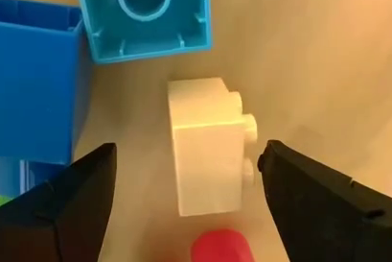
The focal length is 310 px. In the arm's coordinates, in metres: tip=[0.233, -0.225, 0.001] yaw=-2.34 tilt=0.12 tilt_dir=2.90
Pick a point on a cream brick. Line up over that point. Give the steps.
Cream brick: at (207, 147)
Going straight down, the gripper lands at: (188, 154)
Error right in the image ≈ 0.002 m
Error up in the image ≈ 0.015 m
Image right, in the arm's axes = (cos(yaw), sin(yaw)) = (cos(-2.34), sin(-2.34)) = (-0.696, -0.718)
Image up, in the arm's axes = (-sin(yaw), cos(yaw)) = (0.718, -0.696)
Move = error right × image right + error up × image up = 0.002 × (-0.696, -0.718) + 0.015 × (0.718, -0.696) = (0.009, -0.012) m
Target = tip + move = (0.233, -0.225) + (0.009, -0.012) = (0.242, -0.237) m
Length of the move = √(0.009² + (-0.012)²) = 0.015 m
Lined up before the move (within 0.02 m)? 0.015 < 0.02, so yes
